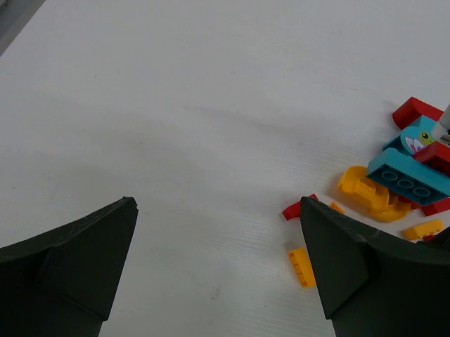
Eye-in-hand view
Ignoring left-right and up-down, how far ahead of the fingers along the gripper's pointing direction is the small red plastic brick located at [413, 108] in centimetres?
15.9 cm.
Is the gripper currently to the right of the small red plastic brick located at [413, 108], so that it must move left? Write 1 for yes and 0 for no.
0
What lateral correction lines the TCP up with the small red block located at [439, 206] in centimetres?
21.6 cm to the right.
Robot, how far forward along the gripper's axis is the small red block located at [439, 206] from your fingertips in centimetres?
6.0 cm.
